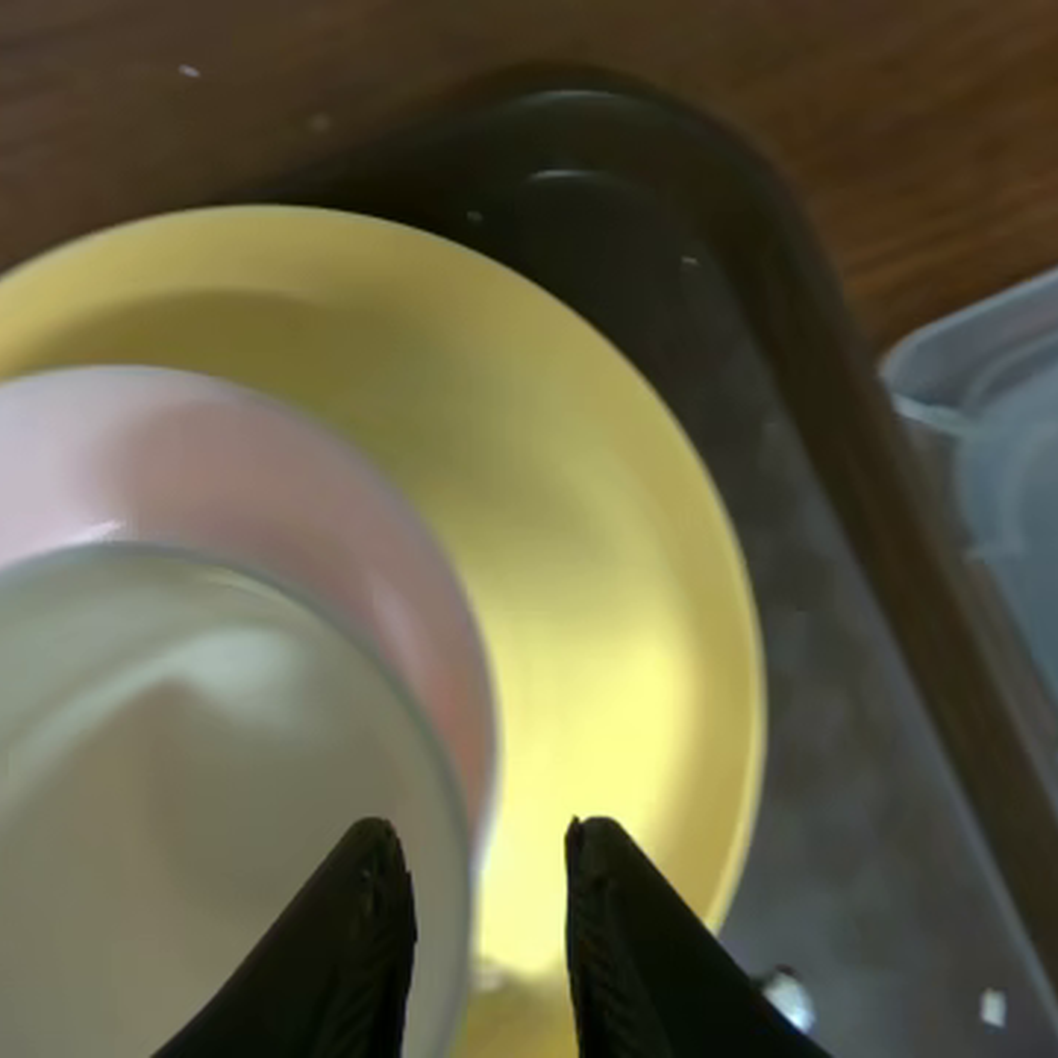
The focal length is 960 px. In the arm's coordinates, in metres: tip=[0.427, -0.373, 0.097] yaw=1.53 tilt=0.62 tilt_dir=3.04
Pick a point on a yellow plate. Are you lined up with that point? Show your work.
Yellow plate: at (327, 307)
Where the gripper would land, going straight down: (449, 778)
Error right in the image: about -0.025 m
Error up in the image: about 0.089 m
Image right, in the arm's axes = (cos(yaw), sin(yaw)) = (cos(1.53), sin(1.53)) = (0.041, 0.999)
Image up, in the arm's axes = (-sin(yaw), cos(yaw)) = (-0.999, 0.041)
Move = error right * image right + error up * image up = -0.025 * (0.041, 0.999) + 0.089 * (-0.999, 0.041) = (-0.090, -0.021) m
Goal = tip + move = (0.427, -0.373) + (-0.090, -0.021) = (0.337, -0.394) m
Distance to move = sqrt((-0.090)^2 + (-0.021)^2) = 0.092 m
Lined up (within 0.02 m)? 0.092 >= 0.02, so no
